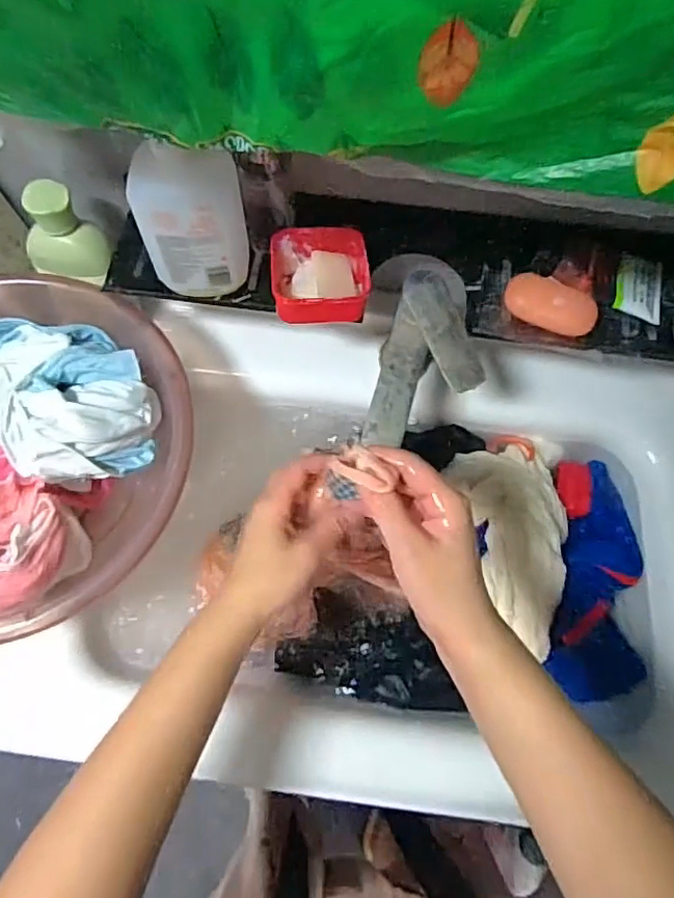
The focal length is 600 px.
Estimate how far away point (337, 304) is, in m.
0.540
